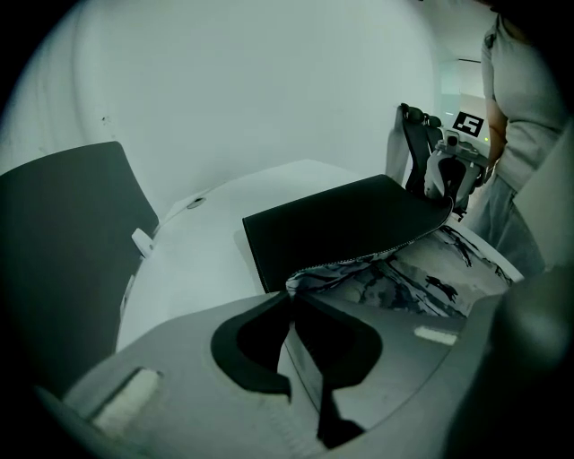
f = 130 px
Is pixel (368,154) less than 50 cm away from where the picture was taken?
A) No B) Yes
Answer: A)
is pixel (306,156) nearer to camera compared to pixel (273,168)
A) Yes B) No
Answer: B)
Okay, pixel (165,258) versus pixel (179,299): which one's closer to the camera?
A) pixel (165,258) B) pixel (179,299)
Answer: B)
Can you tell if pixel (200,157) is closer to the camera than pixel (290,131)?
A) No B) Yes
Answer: B)
